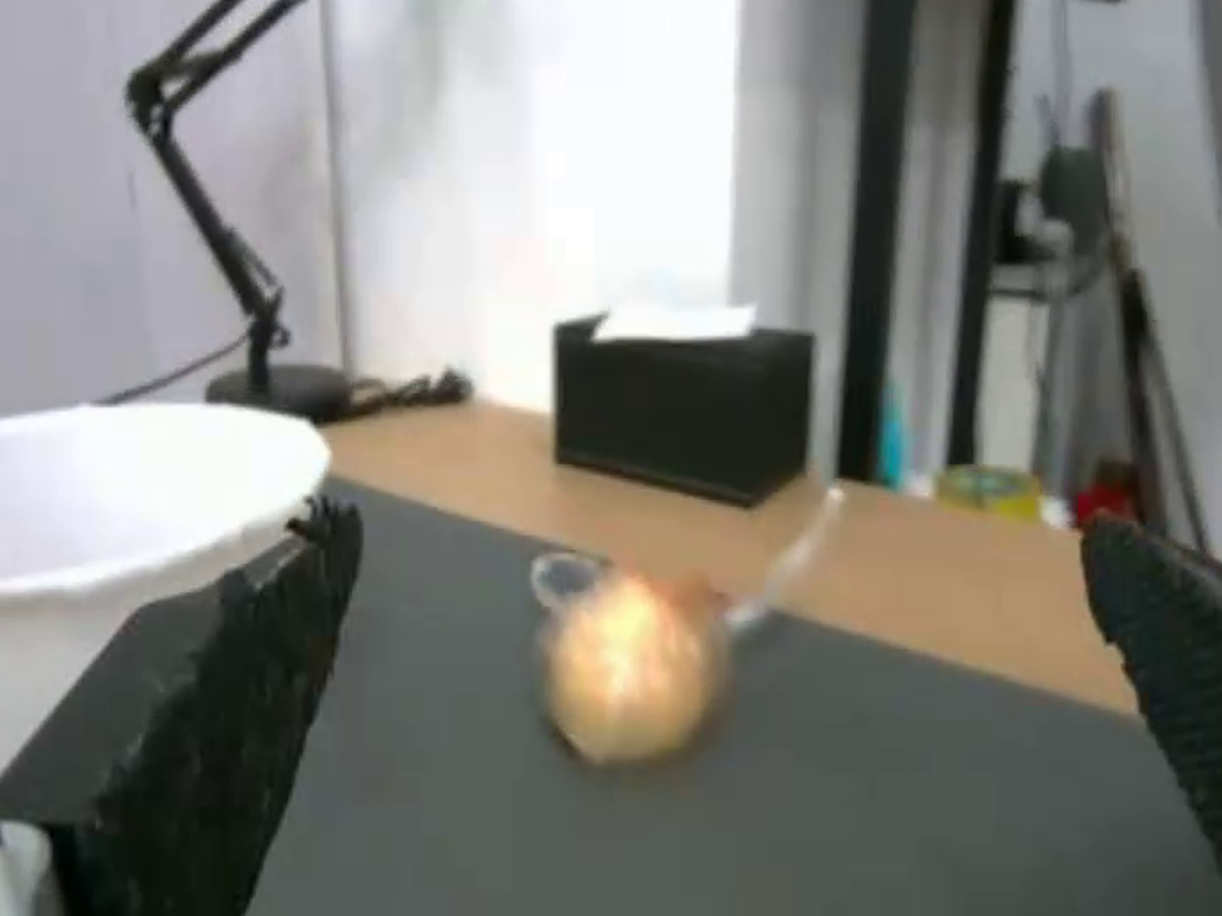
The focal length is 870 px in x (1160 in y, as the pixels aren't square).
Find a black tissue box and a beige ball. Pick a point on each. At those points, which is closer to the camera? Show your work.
Black tissue box: pixel (707, 417), depth ≈ 69.9 cm
Beige ball: pixel (635, 657), depth ≈ 39.5 cm
Comparison: 39.5 < 69.9
Answer: beige ball
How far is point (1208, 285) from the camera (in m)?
2.601
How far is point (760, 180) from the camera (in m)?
0.843
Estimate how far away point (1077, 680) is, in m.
0.488
